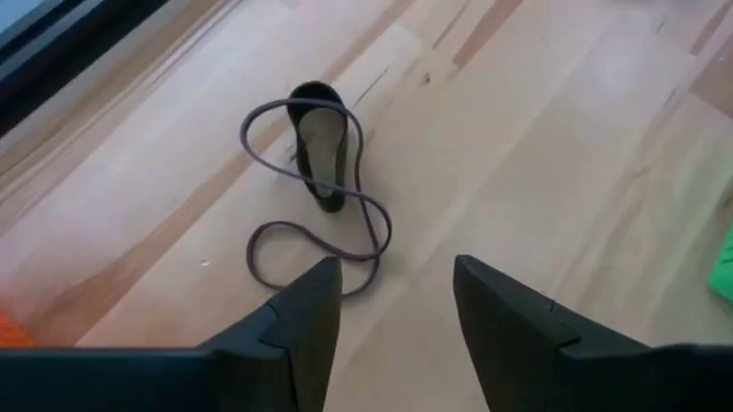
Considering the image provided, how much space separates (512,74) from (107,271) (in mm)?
207

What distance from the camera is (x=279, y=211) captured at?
0.16 m

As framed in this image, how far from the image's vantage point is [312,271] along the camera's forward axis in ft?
0.30

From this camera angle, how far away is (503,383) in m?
0.08

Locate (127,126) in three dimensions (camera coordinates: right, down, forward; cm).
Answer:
(-11.1, -3.7, 17.2)

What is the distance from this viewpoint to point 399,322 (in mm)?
154

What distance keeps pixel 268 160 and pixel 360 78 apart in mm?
60

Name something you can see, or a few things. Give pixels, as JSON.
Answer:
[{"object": "dark rubber band", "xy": [314, 182]}]

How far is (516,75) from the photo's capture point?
18.7cm

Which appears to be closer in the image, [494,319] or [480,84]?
[494,319]

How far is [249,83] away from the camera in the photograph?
0.18 metres

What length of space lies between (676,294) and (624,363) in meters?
0.16

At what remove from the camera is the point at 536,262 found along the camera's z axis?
16.3 centimetres

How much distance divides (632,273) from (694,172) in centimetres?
6.3

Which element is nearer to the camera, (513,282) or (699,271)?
(513,282)

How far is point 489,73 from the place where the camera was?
0.614 ft

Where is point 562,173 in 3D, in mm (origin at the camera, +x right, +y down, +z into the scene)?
(92, -15, 174)

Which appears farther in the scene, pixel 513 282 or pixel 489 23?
pixel 489 23
